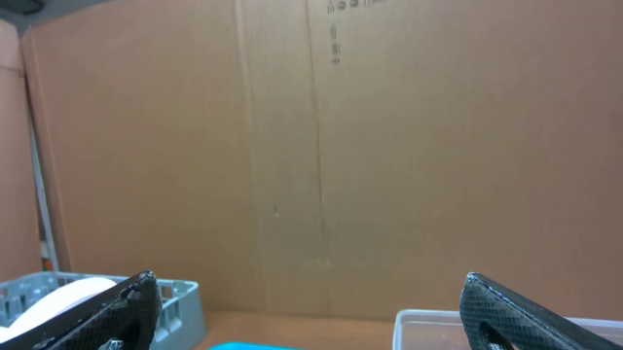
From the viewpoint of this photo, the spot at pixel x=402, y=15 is 0.57 m away.
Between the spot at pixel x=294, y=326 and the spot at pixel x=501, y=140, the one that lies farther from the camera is the spot at pixel x=294, y=326.
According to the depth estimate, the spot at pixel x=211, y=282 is 0.73 m from the camera.
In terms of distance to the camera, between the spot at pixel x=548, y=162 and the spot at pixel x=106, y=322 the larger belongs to the spot at pixel x=548, y=162.
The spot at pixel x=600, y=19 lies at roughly 0.50 m from the camera.
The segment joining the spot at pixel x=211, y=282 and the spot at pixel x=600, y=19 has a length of 0.88 m.
